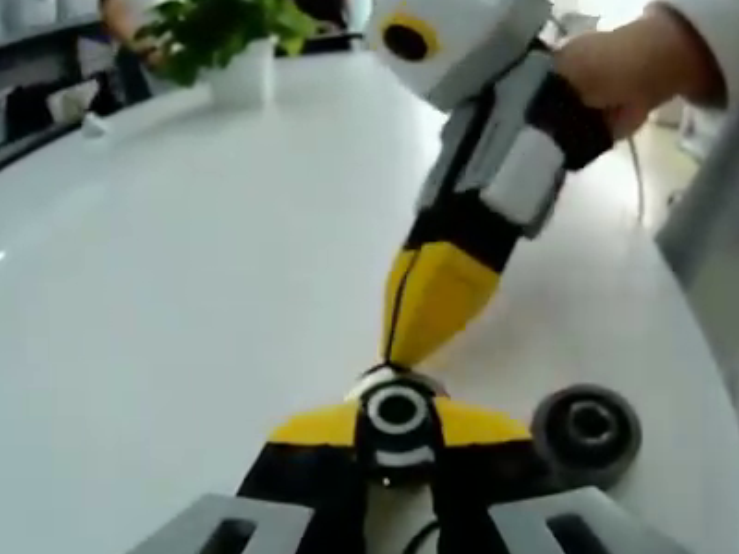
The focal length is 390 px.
> How much more distant from the viewpoint is the point at (124, 226) than the point at (529, 272) in meters? Answer in JSON.
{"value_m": 0.09}
> How much more distant from the viewpoint is the point at (265, 76) than the point at (244, 220) in meters? Answer in JSON.
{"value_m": 0.39}
> How much more distant from the viewpoint is the point at (85, 185) than the point at (721, 178) in meters? Answer in JSON.
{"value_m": 0.24}
> What's the distance to the point at (499, 545) from the camera position in meters? Answer in JSON.
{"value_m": 0.05}
> How far off is the point at (721, 178) from the point at (244, 220) in meters? Answer in JSON.
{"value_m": 0.35}
